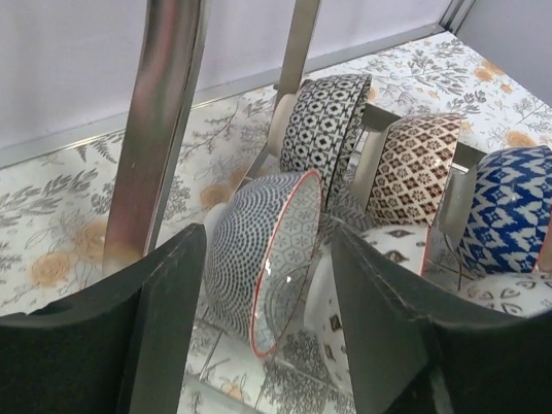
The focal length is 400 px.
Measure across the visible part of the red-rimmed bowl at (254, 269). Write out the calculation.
Actual size ~ 9.2 cm
Opposite edges: (237, 335), (279, 174)
Apparent size = sqrt((279 - 237)**2 + (335 - 174)**2) = 166 px
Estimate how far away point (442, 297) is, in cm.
8.2
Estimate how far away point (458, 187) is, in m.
0.311
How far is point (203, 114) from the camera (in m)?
0.443
